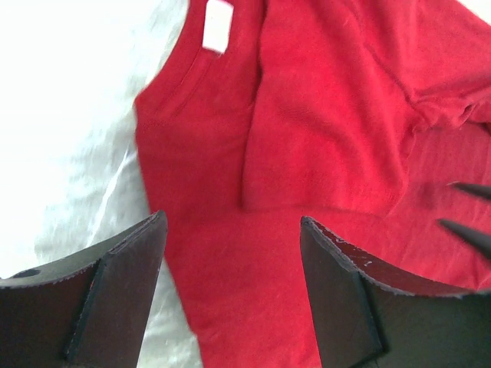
**Question:** Say the robot moves its gripper 300 mm forward in the direction it's pointing. Would the fingertips end up short of where they'd be level with the label at (219, 23)? Return a boolean.
**Answer:** False

**Question:** Determine whether the label at (219, 23) is down or up from the t-shirt at (222, 253) in the image.
**Answer:** Up

**Question:** In terms of horizontal position, does the gripper sit left of the t-shirt at (222, 253)? Return a boolean.
**Answer:** False

**Question:** In the camera image, which side of the label at (219, 23) is the hand on: right or left?
**Answer:** Right

